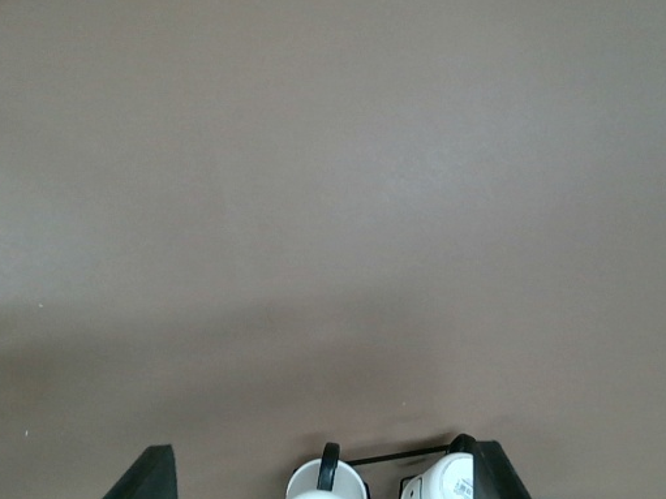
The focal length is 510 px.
The camera is separated from the spot at (111,381) by 659 mm.
The spot at (454,472) is at a depth of 507 mm.
The spot at (63,335) lies at roughly 659 mm from the camera.
The distance from the camera to the spot at (450,261) comes out to 618 mm.
From the lens, the spot at (233,387) is about 648 mm away.
Relative to the camera, the spot at (641,137) sits at a depth of 593 mm.
Looking through the camera, the spot at (550,215) is about 606 mm away.
